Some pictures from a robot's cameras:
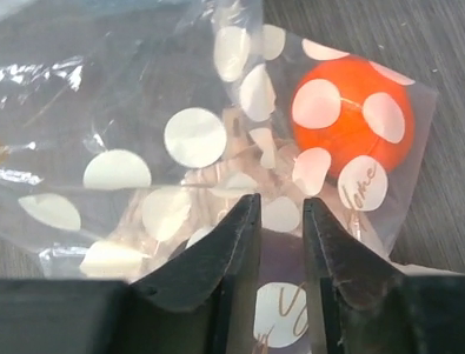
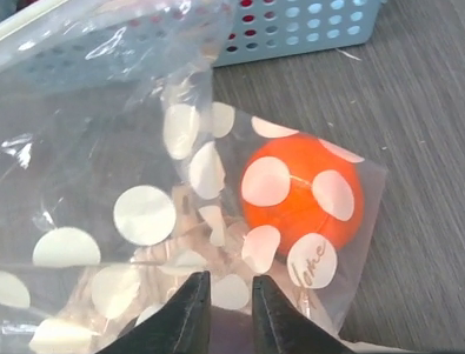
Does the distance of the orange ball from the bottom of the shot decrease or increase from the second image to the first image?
Increase
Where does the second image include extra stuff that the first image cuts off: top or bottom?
Top
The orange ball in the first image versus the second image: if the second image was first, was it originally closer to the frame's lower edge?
Yes
